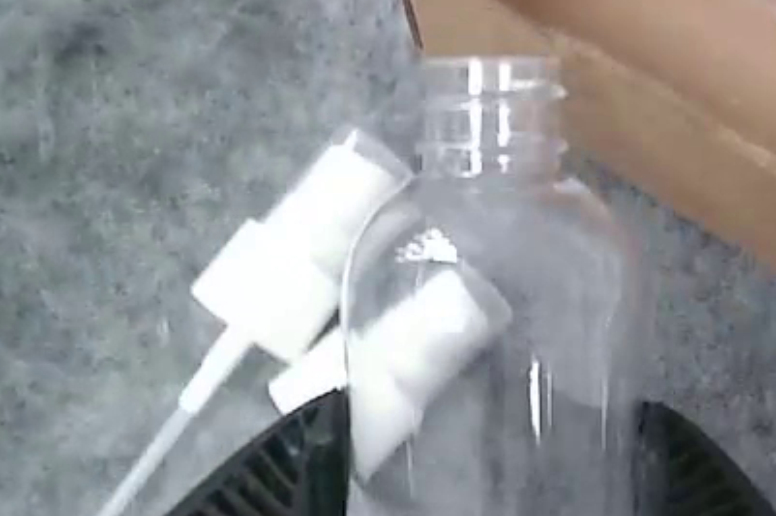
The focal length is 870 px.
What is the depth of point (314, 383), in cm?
16.4
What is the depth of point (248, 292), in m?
0.16
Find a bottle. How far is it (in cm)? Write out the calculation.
Position in the image: (488, 294)
Edge pixels: (351, 409), (634, 401)
Size in the image = √((634 − 351)² + (409 − 401)²) = 283 px
Real size ≈ 4.3 cm
Distance from the camera = focal length × real size ÷ size in the image = 870 × 4.3 ÷ 283 = 13.2 cm
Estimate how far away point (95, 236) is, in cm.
17.3
